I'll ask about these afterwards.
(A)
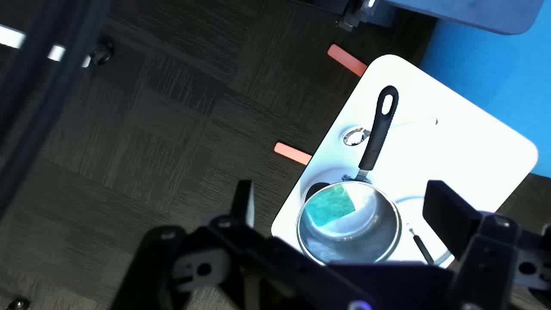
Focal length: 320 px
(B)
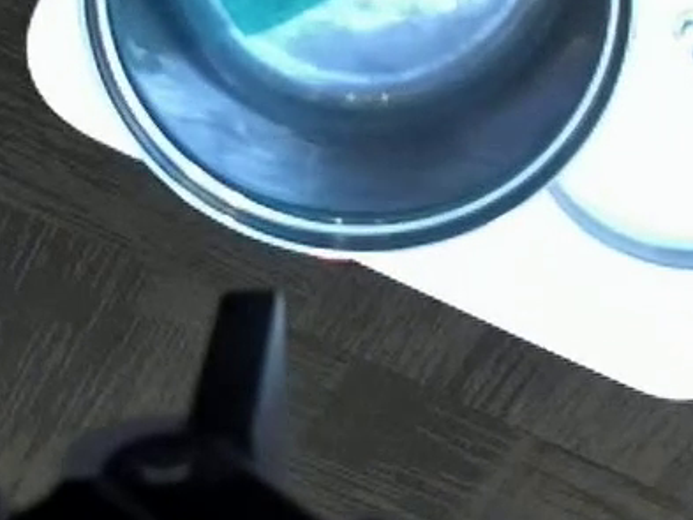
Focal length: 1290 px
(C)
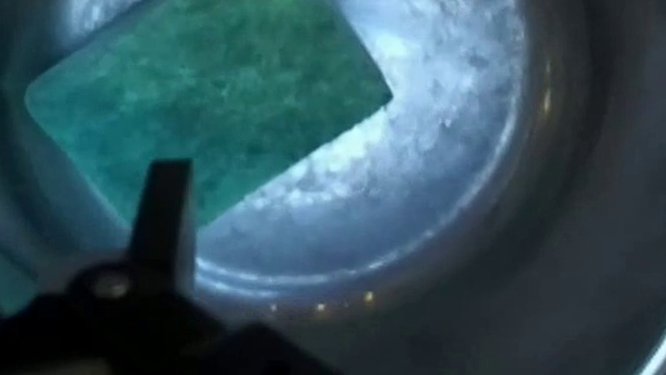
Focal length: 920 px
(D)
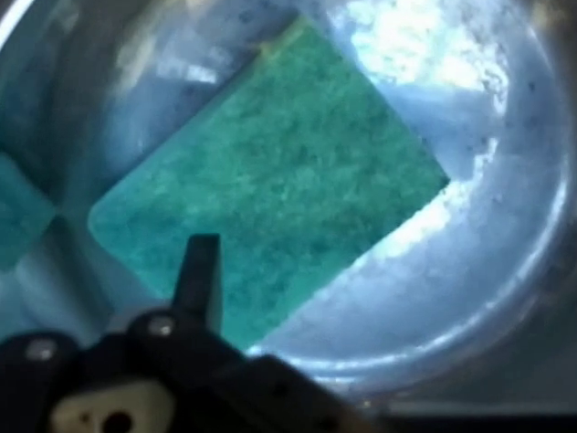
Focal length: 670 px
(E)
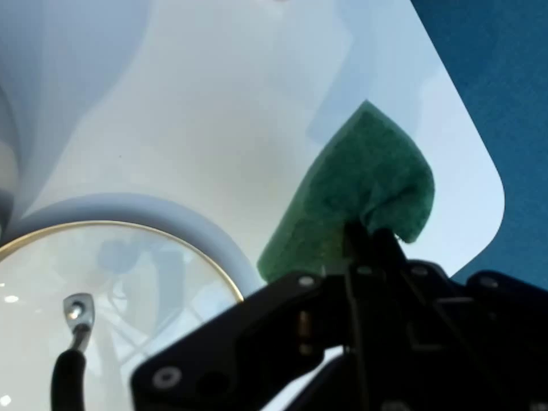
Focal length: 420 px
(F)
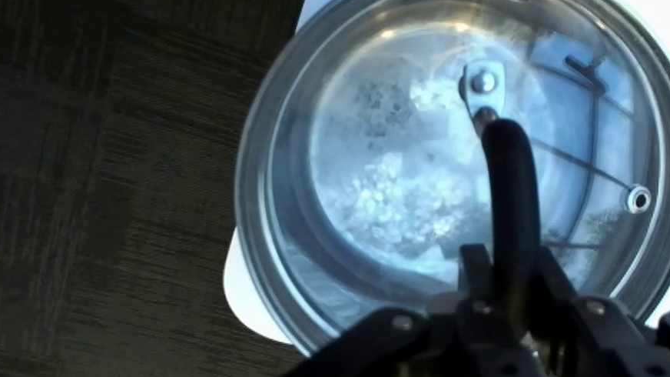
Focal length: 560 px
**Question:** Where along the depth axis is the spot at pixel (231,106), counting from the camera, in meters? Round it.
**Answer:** Its depth is about 0.92 m.

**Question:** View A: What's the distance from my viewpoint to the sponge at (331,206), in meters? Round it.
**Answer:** Roughly 0.61 m from the viewpoint.

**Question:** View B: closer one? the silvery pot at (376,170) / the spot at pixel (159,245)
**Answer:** The silvery pot at (376,170) is in front.

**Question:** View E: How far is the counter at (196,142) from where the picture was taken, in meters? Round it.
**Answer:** The counter at (196,142) sits about 0.23 m away.

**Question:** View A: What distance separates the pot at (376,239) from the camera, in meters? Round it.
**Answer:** The depth is 0.58 m.

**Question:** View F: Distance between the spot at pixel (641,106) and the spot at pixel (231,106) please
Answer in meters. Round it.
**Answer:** approx 0.77 m

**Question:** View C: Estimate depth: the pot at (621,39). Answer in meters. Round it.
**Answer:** That's 0.23 m.

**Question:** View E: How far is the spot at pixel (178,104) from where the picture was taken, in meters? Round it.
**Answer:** Approximately 0.23 m.

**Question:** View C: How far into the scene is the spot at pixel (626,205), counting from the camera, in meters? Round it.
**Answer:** 0.24 m.

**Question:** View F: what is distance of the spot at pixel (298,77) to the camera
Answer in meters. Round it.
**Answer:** It's about 0.21 m away.

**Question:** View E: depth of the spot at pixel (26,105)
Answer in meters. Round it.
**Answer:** Close to 0.22 m.

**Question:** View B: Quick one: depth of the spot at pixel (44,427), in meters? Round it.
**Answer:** It's 1.43 m away.

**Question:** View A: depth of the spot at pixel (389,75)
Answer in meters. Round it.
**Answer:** The camera is 0.53 m from the spot at pixel (389,75).

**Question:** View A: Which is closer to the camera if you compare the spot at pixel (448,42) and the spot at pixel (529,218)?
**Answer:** the spot at pixel (448,42)

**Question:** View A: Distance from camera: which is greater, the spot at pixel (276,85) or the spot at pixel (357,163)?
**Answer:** The spot at pixel (276,85) is the farther one.

